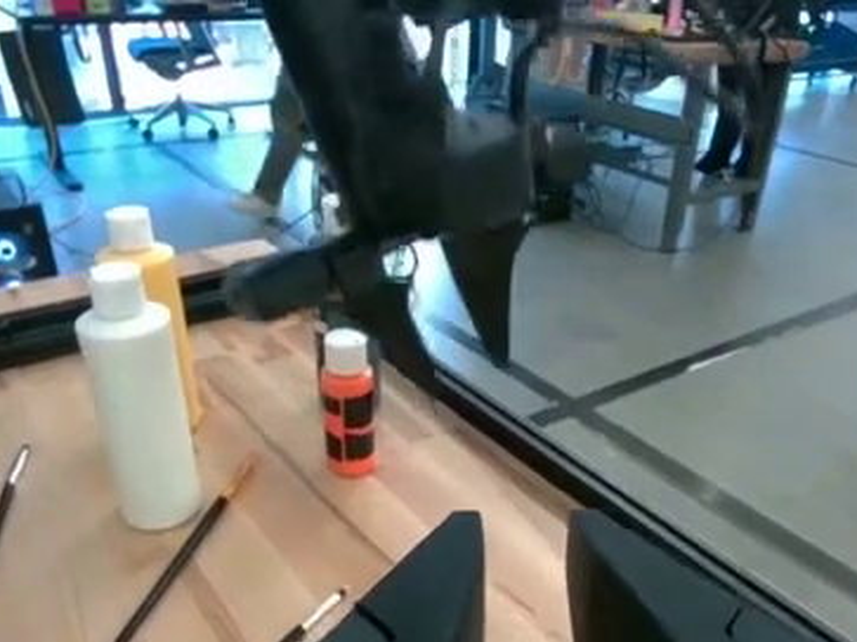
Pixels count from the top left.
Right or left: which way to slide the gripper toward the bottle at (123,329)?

left

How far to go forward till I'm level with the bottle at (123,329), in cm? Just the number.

30.4

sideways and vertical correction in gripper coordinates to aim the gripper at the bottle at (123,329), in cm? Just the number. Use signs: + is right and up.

(-19.5, -4.4)

